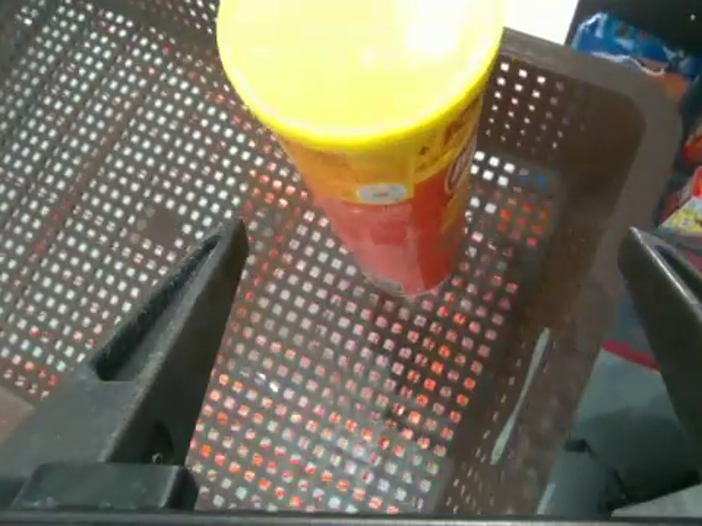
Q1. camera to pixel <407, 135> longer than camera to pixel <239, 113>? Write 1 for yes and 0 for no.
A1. 0

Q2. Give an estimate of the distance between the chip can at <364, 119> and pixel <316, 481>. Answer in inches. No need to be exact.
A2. 10 inches

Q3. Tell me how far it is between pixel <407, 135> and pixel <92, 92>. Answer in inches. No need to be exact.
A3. 13 inches

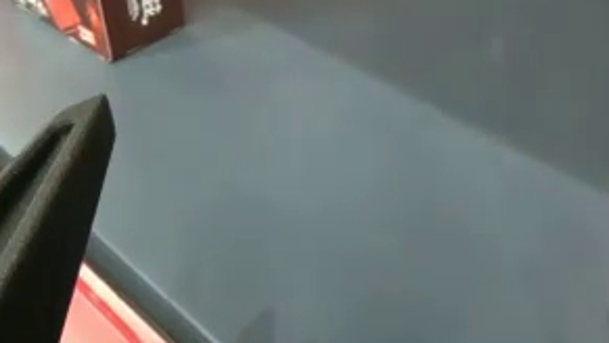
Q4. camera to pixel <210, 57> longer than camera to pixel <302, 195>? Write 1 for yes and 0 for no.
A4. 1

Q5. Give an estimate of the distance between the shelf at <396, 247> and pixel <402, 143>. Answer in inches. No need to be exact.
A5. 2 inches

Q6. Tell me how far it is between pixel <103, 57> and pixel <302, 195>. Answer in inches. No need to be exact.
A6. 5 inches

